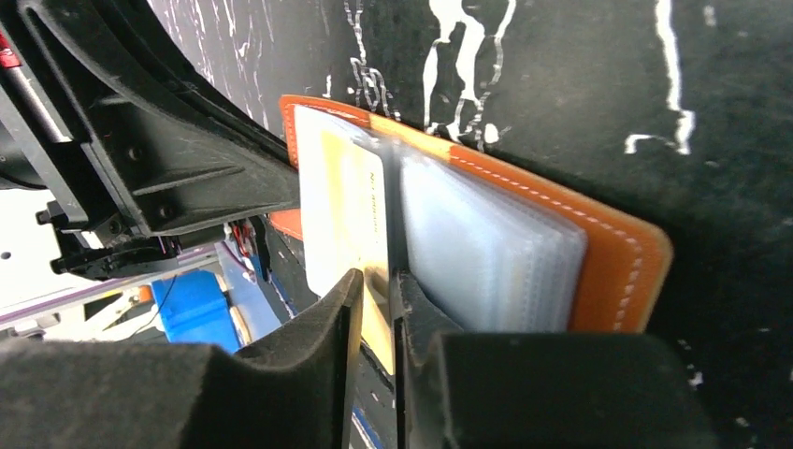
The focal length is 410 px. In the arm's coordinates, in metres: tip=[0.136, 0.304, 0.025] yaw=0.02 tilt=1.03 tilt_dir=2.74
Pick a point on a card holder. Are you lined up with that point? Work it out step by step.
Card holder: pixel (628, 250)
Going straight down, the gripper lands at: (406, 264)
Gap right in the image ≈ 0.077 m
Gap up in the image ≈ 0.049 m
Image right, in the arm's axes = (cos(yaw), sin(yaw)) = (cos(0.02), sin(0.02)) = (1.000, 0.020)
Image up, in the arm's axes = (-sin(yaw), cos(yaw)) = (-0.020, 1.000)
Move = gap right × image right + gap up × image up = 0.077 × (1.000, 0.020) + 0.049 × (-0.020, 1.000) = (0.076, 0.051) m
New position = tip + move = (0.136, 0.304) + (0.076, 0.051) = (0.212, 0.355) m
Length of the move = √(0.076² + 0.051²) = 0.092 m
Lined up (within 0.02 m)? 0.092 ≥ 0.02, so no
